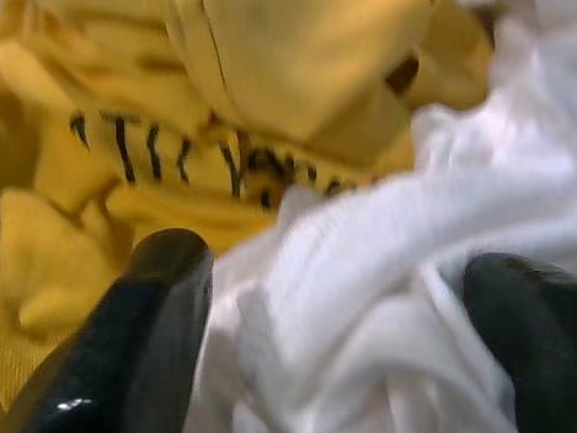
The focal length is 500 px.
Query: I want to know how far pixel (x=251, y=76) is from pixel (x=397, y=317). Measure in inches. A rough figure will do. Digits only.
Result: 3
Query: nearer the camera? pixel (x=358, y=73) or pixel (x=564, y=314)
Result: pixel (x=564, y=314)
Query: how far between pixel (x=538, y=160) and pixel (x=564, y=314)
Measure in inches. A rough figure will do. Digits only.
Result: 3
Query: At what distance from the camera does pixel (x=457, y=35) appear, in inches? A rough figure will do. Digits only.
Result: 7
